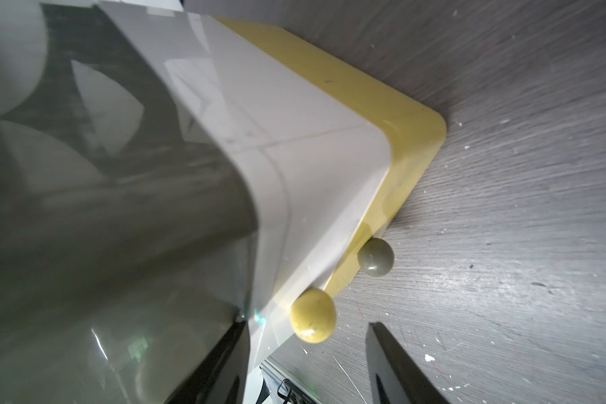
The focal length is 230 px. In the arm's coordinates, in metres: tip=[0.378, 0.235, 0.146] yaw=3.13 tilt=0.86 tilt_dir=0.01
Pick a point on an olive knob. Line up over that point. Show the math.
Olive knob: pixel (375, 258)
Spot straight below the gripper: (443, 221)
Gap right in the image: about -0.025 m
Gap up in the image: about -0.024 m
Image right, in the arm's axes = (cos(yaw), sin(yaw)) = (cos(3.13), sin(3.13)) = (-1.000, 0.012)
Image up, in the arm's axes = (-sin(yaw), cos(yaw)) = (-0.012, -1.000)
Move = gap right * image right + gap up * image up = -0.025 * (-1.000, 0.012) + (-0.024) * (-0.012, -1.000) = (0.025, 0.024) m
New position = tip + move = (0.378, 0.235) + (0.025, 0.024) = (0.403, 0.259) m
Distance to move = sqrt(0.025^2 + 0.024^2) = 0.035 m
Lined up before the move (within 0.02 m)? 0.035 >= 0.02, so no
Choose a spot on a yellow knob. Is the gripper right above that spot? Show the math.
Yellow knob: pixel (313, 316)
Spot straight below the gripper: (443, 221)
Gap right in the image: about -0.022 m
Gap up in the image: about -0.028 m
Image right, in the arm's axes = (cos(yaw), sin(yaw)) = (cos(3.13), sin(3.13)) = (-1.000, 0.012)
Image up, in the arm's axes = (-sin(yaw), cos(yaw)) = (-0.012, -1.000)
Move = gap right * image right + gap up * image up = -0.022 * (-1.000, 0.012) + (-0.028) * (-0.012, -1.000) = (0.022, 0.028) m
New position = tip + move = (0.378, 0.235) + (0.022, 0.028) = (0.400, 0.263) m
Distance to move = sqrt(0.022^2 + 0.028^2) = 0.036 m
Lined up (within 0.02 m)? 0.036 >= 0.02, so no
